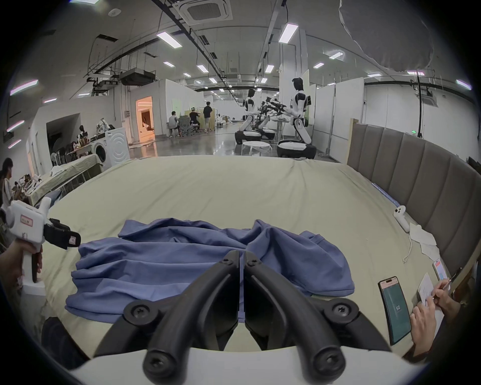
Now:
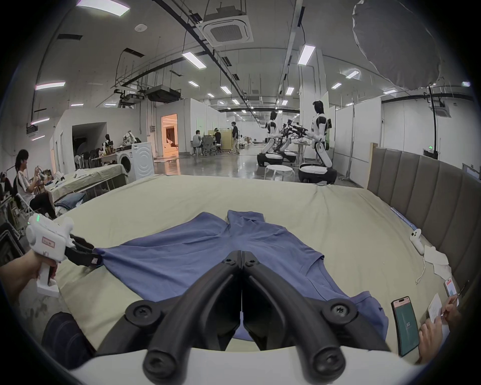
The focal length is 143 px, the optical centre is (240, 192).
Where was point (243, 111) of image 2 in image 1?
[221, 90]
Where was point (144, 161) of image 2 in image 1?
[119, 148]
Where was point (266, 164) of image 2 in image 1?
[244, 141]
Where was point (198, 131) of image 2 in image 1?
[173, 113]
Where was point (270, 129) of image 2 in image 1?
[248, 106]
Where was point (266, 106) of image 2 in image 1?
[245, 84]
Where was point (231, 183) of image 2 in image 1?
[204, 161]
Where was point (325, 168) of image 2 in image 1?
[304, 145]
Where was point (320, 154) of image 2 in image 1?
[299, 130]
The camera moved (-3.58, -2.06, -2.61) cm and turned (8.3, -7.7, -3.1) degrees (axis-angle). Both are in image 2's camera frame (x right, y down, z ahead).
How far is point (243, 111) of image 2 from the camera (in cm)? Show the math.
Match in image 1: (221, 90)
Lens distortion: too large to triangulate
Estimated depth ≈ 711.5 cm
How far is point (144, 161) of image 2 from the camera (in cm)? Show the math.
Match in image 1: (119, 148)
Lens distortion: too large to triangulate
Estimated depth ≈ 246.3 cm
